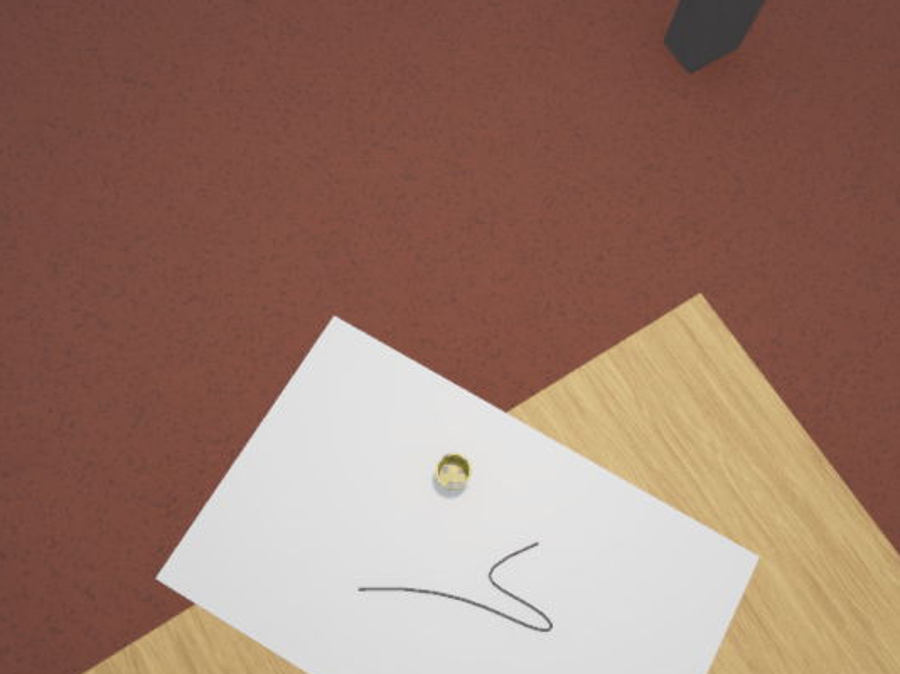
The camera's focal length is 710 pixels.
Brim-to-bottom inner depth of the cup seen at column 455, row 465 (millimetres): 39
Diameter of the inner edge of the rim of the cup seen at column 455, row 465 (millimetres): 40
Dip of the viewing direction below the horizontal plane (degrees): 70
